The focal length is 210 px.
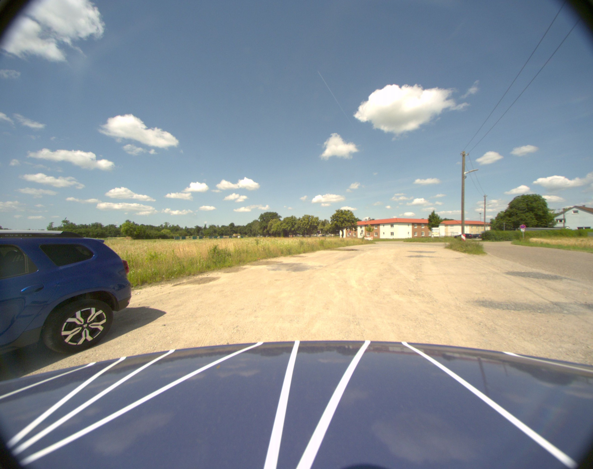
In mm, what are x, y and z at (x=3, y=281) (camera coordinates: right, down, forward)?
(-3910, 585, 2765)

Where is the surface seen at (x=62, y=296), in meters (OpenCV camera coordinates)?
(-3.07, 0.78, 2.72)

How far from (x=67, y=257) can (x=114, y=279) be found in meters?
0.64

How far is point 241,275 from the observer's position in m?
9.07

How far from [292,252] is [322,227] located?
58.6 m

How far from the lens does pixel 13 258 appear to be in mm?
2472

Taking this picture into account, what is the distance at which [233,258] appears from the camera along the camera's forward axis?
39.7 ft

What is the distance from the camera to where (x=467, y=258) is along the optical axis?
13.0 m

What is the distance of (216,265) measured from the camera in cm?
1036

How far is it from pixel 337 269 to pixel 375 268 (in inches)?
74.0

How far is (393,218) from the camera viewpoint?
75.4 meters

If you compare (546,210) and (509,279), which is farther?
(546,210)

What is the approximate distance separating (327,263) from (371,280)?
15.7 feet

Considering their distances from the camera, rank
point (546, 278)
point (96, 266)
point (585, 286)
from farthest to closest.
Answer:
1. point (546, 278)
2. point (585, 286)
3. point (96, 266)

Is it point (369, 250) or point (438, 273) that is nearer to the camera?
point (438, 273)

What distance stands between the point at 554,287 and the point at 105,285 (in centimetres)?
1046

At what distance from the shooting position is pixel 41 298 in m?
2.55

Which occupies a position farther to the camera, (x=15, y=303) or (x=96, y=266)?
(x=96, y=266)

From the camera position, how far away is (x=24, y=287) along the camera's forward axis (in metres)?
2.50

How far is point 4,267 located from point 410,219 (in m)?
86.0

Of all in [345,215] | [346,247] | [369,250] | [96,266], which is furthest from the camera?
[345,215]

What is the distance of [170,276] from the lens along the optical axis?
26.9 ft

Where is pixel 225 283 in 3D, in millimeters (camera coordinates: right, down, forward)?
(-2648, 1697, 7628)
